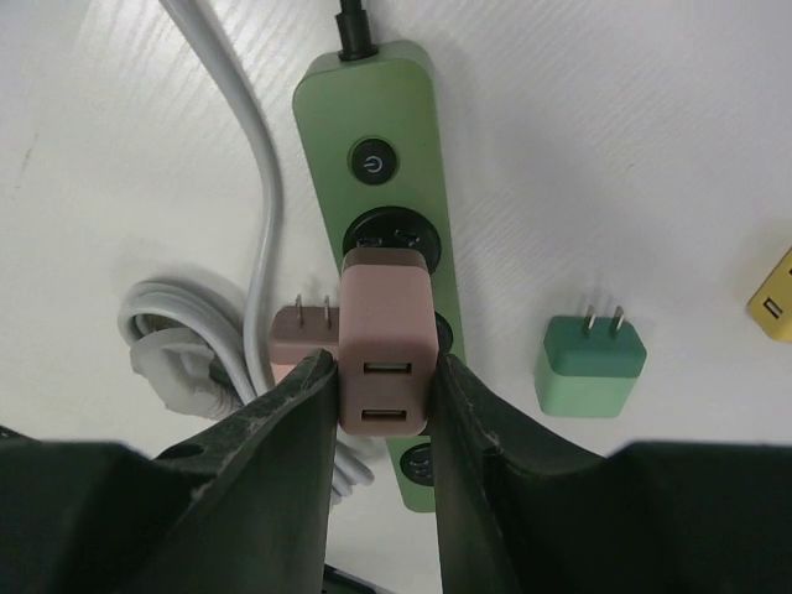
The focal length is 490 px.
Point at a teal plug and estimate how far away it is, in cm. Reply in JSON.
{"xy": [589, 365], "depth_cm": 22.0}
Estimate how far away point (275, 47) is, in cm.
16.8
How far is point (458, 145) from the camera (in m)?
0.187
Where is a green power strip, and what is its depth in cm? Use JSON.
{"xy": [364, 111], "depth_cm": 15.3}
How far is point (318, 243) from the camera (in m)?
0.215
